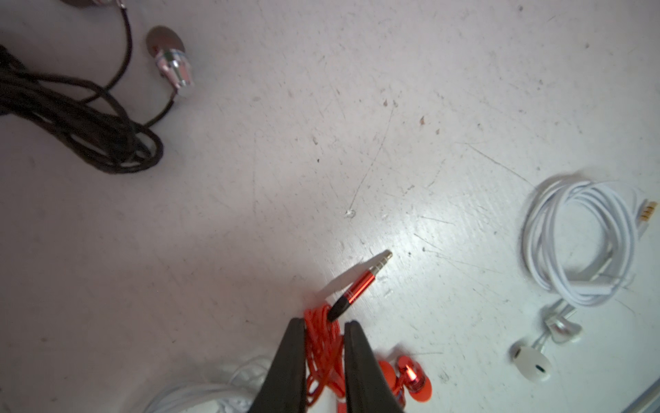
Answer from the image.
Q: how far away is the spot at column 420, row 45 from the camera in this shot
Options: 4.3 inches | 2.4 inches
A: 4.3 inches
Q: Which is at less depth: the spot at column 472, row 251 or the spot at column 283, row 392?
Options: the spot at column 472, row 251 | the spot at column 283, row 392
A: the spot at column 283, row 392
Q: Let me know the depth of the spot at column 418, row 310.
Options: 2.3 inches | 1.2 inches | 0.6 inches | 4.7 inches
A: 4.7 inches
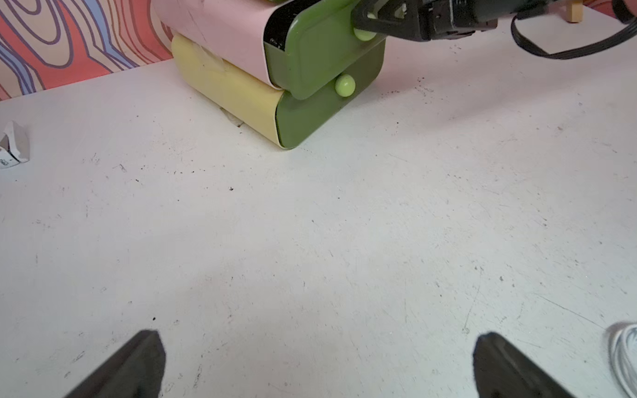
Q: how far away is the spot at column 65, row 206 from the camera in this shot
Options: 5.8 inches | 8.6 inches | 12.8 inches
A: 12.8 inches
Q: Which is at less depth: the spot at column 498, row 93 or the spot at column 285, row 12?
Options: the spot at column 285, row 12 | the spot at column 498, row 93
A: the spot at column 285, row 12
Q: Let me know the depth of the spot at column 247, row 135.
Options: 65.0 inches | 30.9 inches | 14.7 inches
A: 14.7 inches
